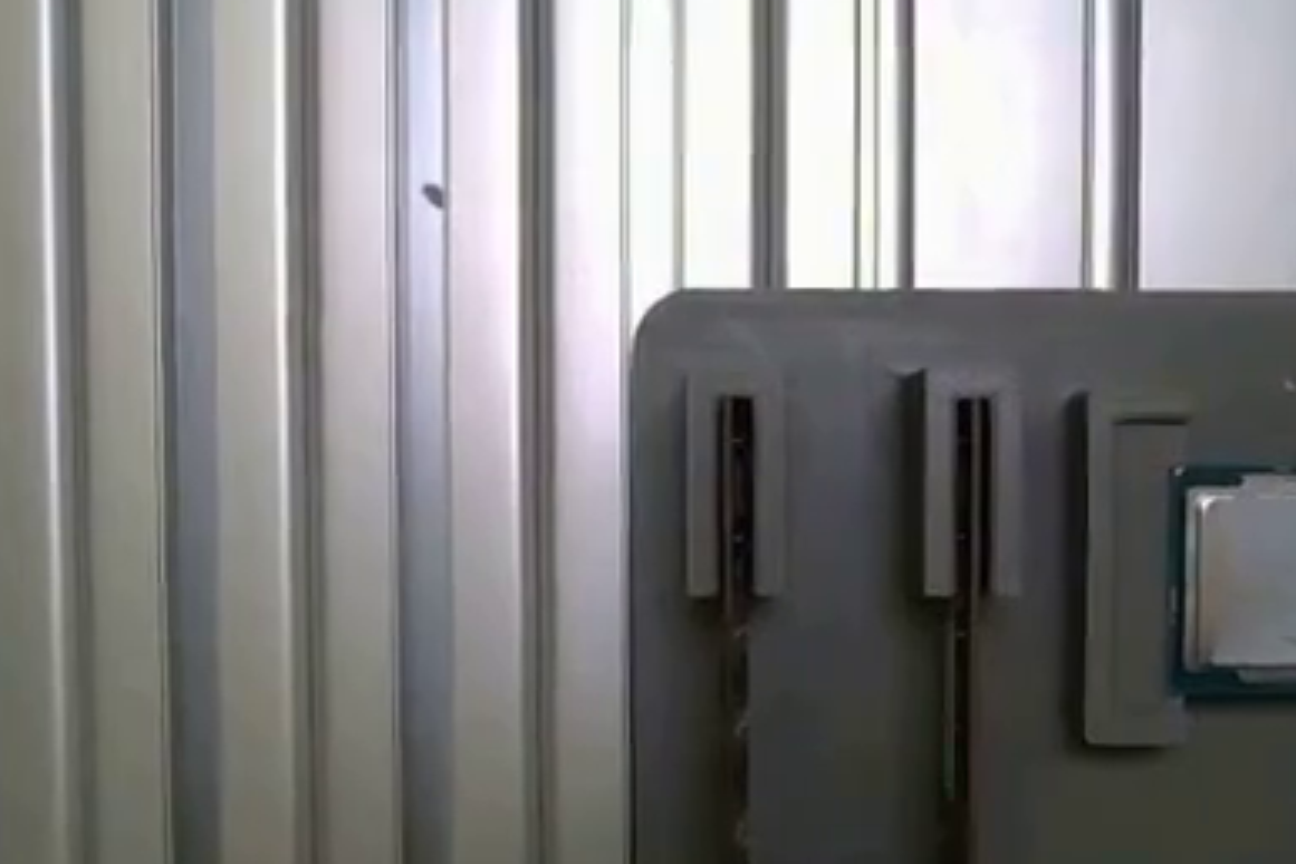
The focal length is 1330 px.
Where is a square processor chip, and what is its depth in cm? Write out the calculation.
Position in the image: (1280, 547)
Opposite edges: (1280, 470), (1280, 694)
Apparent size = 694 - 470 = 224 px
Real size ≈ 3.6 cm
Depth = focal length · real size / apparent size = 1330 · 3.6 / 224 = 21.4 cm
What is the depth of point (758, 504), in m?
0.20
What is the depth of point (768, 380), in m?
0.20
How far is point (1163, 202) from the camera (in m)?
0.23
